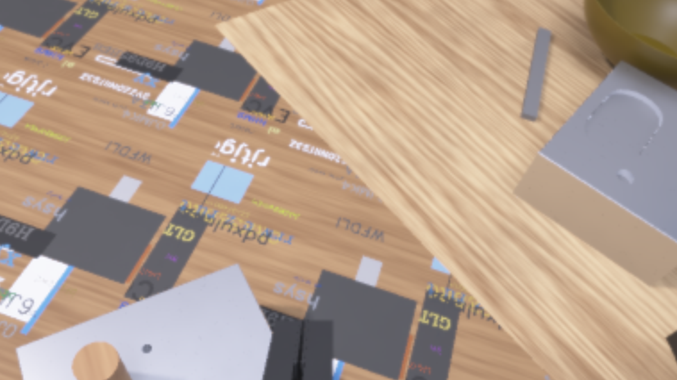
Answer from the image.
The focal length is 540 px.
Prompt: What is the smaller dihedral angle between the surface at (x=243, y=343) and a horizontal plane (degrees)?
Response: 0°

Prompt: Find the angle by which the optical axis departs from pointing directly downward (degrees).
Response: 38°

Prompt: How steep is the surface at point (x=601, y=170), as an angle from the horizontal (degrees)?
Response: 0°

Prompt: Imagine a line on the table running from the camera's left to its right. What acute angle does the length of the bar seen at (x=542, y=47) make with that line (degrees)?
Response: 71°

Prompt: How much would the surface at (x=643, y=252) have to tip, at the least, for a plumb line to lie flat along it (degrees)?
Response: 0°

